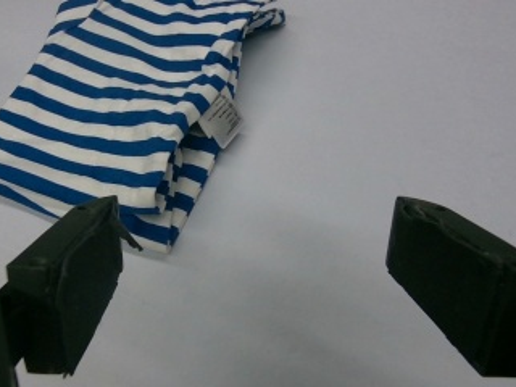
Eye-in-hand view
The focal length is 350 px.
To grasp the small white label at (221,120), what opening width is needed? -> 2.2 centimetres.
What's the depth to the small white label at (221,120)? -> 19.9 centimetres.
